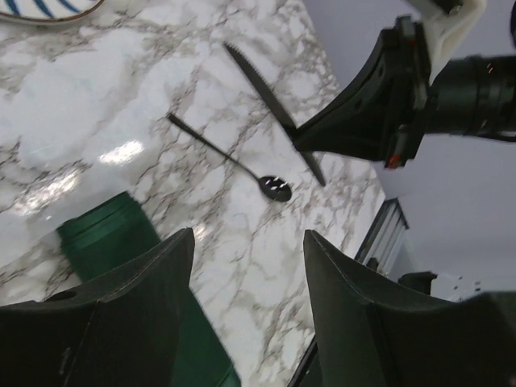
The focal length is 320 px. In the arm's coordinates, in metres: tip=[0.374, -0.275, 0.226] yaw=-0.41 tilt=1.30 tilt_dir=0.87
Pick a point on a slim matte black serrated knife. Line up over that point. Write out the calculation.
Slim matte black serrated knife: pixel (253, 76)
Where the gripper would land: (93, 264)
Gap right in the image ≈ 0.041 m
Gap up in the image ≈ 0.134 m
Image right, in the arm's axes = (cos(yaw), sin(yaw)) = (cos(-0.41), sin(-0.41)) = (0.917, -0.399)
Image up, in the arm's axes = (-sin(yaw), cos(yaw)) = (0.399, 0.917)
Move = gap right · image right + gap up · image up = 0.041 · (0.917, -0.399) + 0.134 · (0.399, 0.917) = (0.091, 0.107) m
Goal = tip + move = (0.374, -0.275) + (0.091, 0.107) = (0.465, -0.168) m
Length of the move = √(0.091² + 0.107²) = 0.140 m
Lined up before moving (within 0.02 m)? 0.140 ≥ 0.02, so no
